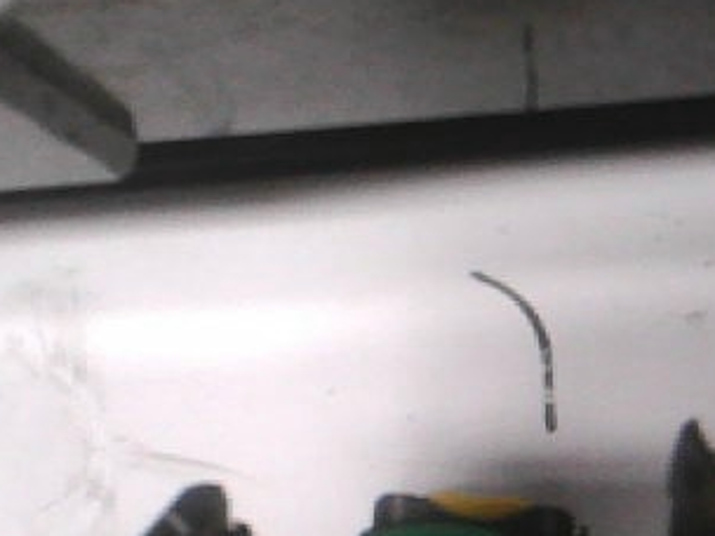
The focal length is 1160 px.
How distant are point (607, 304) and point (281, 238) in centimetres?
5.3

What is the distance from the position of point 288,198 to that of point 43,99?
79 millimetres

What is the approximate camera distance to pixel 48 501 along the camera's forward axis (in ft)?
0.621

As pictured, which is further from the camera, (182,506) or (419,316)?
(419,316)

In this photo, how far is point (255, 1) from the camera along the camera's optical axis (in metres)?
0.099

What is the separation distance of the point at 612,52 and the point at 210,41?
3.9cm

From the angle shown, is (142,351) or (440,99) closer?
(440,99)

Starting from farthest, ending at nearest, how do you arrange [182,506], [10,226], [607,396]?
[10,226] > [607,396] > [182,506]

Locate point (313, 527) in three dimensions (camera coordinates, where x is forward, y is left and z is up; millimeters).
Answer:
(180, 7, -40)

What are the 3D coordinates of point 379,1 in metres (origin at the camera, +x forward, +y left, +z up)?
(0.099, -0.002, 0.023)

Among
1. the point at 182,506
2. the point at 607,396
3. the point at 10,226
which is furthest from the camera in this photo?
the point at 10,226

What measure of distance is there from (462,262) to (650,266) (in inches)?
1.15

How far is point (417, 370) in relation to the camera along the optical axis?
18.1cm

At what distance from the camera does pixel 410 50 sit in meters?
0.111

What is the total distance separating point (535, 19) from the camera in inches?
4.11

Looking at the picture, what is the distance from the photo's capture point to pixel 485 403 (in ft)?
0.583

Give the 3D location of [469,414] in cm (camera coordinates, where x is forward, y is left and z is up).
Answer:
(17.8, -1.7, -2.3)

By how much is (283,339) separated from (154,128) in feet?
0.191

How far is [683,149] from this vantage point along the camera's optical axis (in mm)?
179

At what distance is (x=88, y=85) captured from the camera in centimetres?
11.8

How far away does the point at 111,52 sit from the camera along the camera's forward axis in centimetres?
11.0

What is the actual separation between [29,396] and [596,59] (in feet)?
0.385

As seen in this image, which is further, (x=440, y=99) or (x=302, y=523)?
(x=302, y=523)
